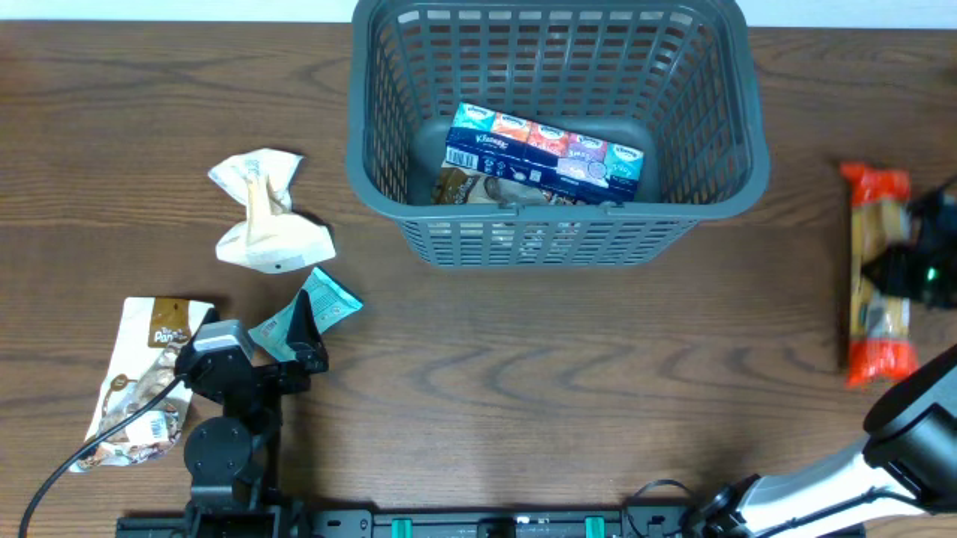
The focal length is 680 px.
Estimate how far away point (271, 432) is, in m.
0.670
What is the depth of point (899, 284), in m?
0.786
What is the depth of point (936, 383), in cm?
47.6
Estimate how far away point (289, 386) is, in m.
0.711
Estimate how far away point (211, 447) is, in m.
0.580
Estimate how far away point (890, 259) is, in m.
0.784
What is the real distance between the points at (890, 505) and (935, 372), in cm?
12.0
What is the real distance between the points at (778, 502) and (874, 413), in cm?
14.9
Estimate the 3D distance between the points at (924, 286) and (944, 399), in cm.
34.0
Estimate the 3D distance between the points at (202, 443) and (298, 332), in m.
0.149
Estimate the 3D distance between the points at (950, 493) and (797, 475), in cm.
15.9
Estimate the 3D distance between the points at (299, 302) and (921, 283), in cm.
68.7
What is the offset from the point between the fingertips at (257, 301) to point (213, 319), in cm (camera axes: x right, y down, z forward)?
-4.6, 1.9, -0.8
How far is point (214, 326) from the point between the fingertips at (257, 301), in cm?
5.5
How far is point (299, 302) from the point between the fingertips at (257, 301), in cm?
5.6
